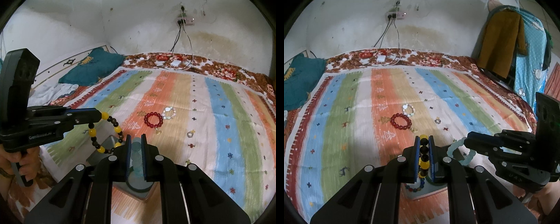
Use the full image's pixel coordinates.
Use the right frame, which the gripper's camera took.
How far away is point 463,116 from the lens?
43.4 centimetres

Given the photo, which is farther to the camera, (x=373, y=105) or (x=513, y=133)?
(x=373, y=105)

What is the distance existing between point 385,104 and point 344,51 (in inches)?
35.15

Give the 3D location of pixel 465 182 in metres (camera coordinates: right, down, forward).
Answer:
(0.025, 0.042, 0.051)

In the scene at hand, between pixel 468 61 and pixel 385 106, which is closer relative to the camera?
pixel 385 106

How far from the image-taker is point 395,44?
863 millimetres

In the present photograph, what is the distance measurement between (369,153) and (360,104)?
0.223m

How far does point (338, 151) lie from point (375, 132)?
0.433 ft

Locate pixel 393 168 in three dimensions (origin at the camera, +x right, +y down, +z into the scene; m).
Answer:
(-0.022, 0.039, 0.065)

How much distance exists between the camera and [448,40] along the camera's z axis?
3.287 feet

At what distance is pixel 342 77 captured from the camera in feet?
1.614

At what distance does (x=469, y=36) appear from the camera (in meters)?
1.016

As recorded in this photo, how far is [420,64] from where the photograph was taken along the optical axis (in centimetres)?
84.0

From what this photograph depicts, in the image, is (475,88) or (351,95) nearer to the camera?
(351,95)

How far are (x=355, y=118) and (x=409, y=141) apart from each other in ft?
0.670

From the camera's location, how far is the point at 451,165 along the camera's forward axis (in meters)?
0.069

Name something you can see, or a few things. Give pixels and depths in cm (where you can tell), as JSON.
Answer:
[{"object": "white pearl bracelet", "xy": [408, 110]}, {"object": "multicoloured bead bracelet", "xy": [415, 187]}, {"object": "striped cloth", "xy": [353, 120], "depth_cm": 30.0}, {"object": "small ring", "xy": [437, 121]}, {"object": "red bead bracelet", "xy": [400, 121]}, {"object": "teal pillow", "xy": [299, 81]}]

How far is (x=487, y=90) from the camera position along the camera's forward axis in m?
0.782
